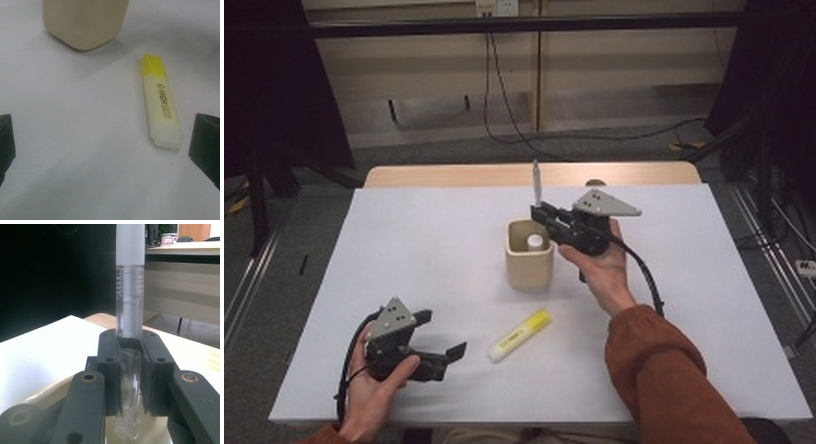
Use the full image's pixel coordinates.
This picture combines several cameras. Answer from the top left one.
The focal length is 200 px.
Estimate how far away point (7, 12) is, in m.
0.278
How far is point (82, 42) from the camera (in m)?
0.219
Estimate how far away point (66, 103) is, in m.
0.178
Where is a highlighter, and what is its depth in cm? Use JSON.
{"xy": [160, 107], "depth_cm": 16.9}
